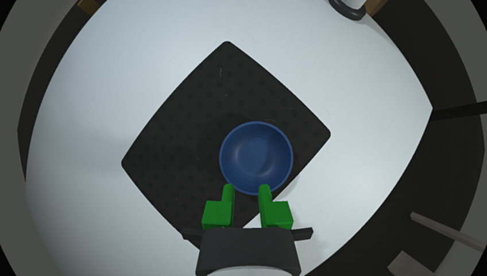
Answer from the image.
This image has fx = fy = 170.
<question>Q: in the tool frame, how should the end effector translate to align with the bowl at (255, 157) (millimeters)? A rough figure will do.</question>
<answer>Right by 14 millimeters, then up by 2 millimeters</answer>
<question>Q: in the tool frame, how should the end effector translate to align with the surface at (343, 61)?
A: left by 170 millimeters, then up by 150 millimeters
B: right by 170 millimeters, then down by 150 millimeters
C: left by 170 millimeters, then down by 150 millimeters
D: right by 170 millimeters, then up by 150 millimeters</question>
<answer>D</answer>
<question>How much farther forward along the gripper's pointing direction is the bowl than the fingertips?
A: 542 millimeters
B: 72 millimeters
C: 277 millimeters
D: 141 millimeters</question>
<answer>B</answer>
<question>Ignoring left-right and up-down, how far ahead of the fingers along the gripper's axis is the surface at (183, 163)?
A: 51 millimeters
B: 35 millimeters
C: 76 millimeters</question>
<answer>C</answer>
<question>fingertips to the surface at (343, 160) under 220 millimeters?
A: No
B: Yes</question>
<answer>B</answer>
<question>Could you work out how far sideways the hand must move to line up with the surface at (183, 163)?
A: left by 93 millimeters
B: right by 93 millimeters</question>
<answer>A</answer>
